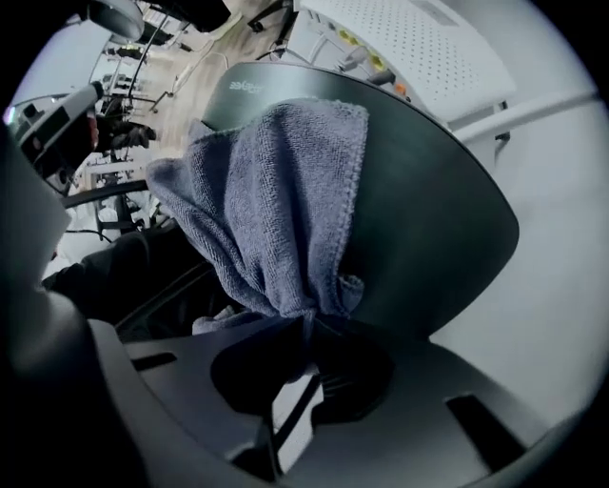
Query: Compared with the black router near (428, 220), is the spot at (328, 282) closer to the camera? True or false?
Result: False.
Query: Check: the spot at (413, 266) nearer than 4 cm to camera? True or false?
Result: False.
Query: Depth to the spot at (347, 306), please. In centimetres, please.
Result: Roughly 10.0 cm.
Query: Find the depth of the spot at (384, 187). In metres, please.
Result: 0.068 m.
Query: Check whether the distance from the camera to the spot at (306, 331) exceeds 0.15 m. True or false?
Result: False.
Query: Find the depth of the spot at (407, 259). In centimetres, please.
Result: Looks like 7.4 cm.
